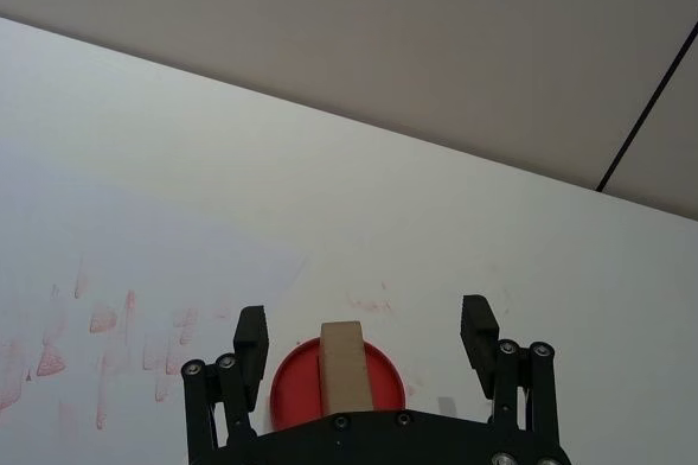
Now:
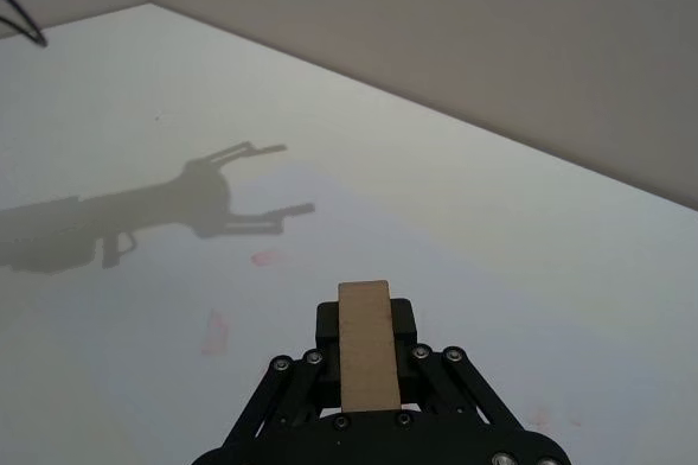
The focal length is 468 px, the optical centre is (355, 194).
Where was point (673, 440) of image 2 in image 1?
[319, 302]
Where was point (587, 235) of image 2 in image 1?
[273, 152]
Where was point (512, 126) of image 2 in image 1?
[215, 63]
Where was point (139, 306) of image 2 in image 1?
out of view
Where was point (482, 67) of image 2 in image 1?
[172, 5]
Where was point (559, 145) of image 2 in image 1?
[258, 75]
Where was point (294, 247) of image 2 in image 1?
out of view
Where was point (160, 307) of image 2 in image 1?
out of view
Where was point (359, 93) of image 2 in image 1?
[56, 45]
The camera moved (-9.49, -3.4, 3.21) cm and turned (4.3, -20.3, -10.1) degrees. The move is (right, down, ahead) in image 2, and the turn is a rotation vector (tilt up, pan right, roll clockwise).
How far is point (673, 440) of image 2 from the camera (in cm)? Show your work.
Match in image 1: (319, 302)
Lens distortion: small
Corrected for the turn = (319, 302) rotated by (-4.3, 20.3, 10.1) degrees = (465, 350)
Shift in x = 465 − 673 = -208 px
Pixels from centre = 465 − 355 = 110 px
Depth = (focal length × move right − pixels from centre × move ahead) / shift = (468 × (-9.49) − 110 × 3.21) / (-208) = (-4441.32 − 353.1) / (-208) = -4794.42 / (-208) = 23.1 cm
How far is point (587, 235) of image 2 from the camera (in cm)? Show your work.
Match in image 1: (273, 152)
Lens distortion: small
Corrected for the turn = (273, 152) rotated by (-4.3, 20.3, 10.1) degrees = (445, 188)
Shift in x = 445 − 587 = -142 px
Pixels from centre = 445 − 355 = 90 px
Depth = (focal length × move right − pixels from centre × move ahead) / shift = (468 × (-9.49) − 90 × 3.21) / (-142) = (-4441.32 − 288.9) / (-142) = -4730.22 / (-142) = 33.3 cm
